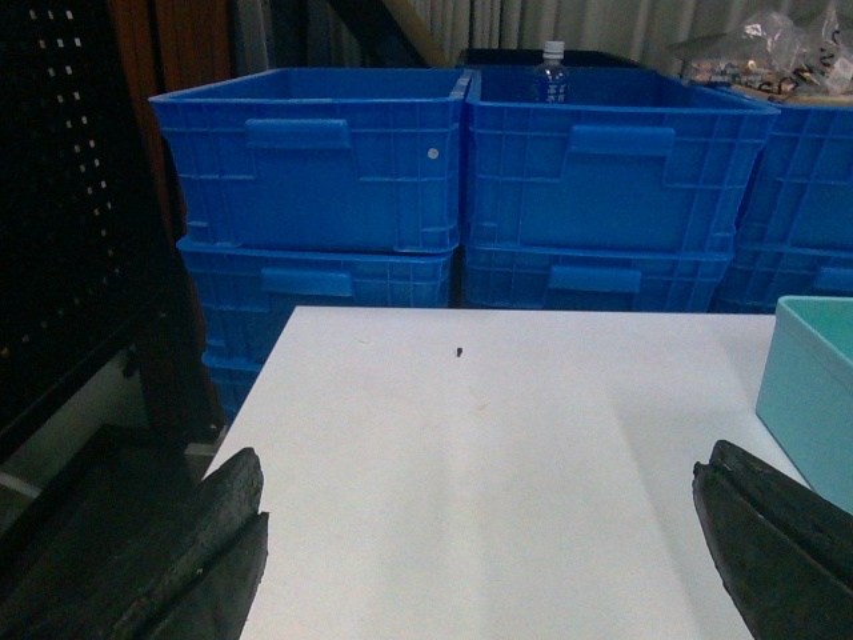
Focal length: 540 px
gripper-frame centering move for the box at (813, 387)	Right by 25 cm; down by 15 cm.
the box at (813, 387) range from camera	37 cm.
